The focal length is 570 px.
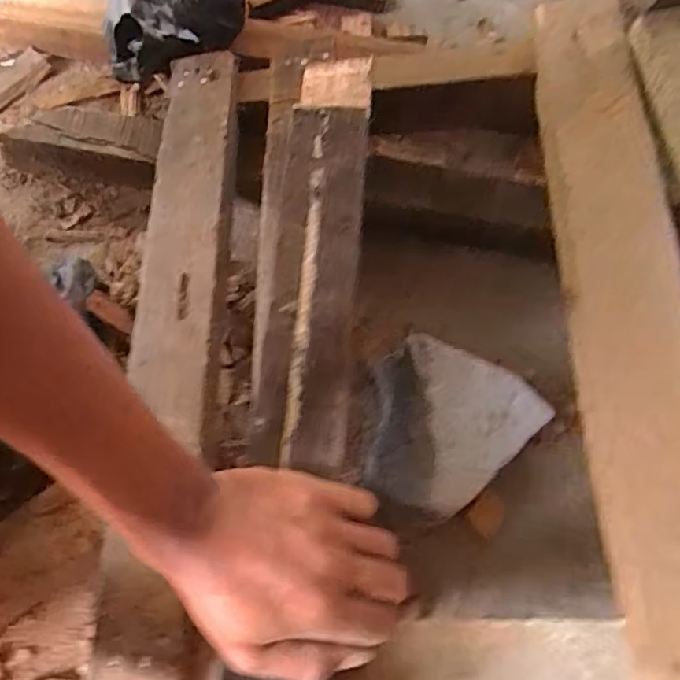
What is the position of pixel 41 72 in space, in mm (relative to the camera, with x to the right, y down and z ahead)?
(-360, -321, 634)

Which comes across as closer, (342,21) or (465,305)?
(465,305)

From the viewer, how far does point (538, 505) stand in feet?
1.728

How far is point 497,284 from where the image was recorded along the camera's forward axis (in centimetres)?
58.9

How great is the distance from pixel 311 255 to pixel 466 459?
0.197m

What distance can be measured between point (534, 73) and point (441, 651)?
0.437 metres

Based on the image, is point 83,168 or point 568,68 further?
point 83,168

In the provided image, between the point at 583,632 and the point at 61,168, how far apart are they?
58.6cm

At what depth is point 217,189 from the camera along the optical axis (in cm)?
47.3

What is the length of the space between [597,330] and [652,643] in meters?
0.182

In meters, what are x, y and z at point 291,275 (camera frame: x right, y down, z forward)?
(-0.037, -0.044, 0.393)

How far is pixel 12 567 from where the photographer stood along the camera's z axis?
1.290 feet

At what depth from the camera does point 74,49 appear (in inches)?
24.64

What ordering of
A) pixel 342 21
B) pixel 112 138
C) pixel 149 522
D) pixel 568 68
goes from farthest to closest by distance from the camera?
pixel 342 21, pixel 112 138, pixel 568 68, pixel 149 522

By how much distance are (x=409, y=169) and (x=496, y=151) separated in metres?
0.158

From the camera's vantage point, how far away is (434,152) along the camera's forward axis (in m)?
0.661

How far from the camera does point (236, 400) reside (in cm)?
51.3

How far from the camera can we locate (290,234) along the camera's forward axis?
407mm

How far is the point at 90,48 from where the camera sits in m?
0.623

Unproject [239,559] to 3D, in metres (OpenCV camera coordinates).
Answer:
(-0.053, 0.112, 0.283)

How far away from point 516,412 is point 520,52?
0.297 m

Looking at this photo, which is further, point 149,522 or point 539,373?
point 539,373

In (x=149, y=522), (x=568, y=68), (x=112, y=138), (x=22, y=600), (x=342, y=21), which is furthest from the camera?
(x=342, y=21)
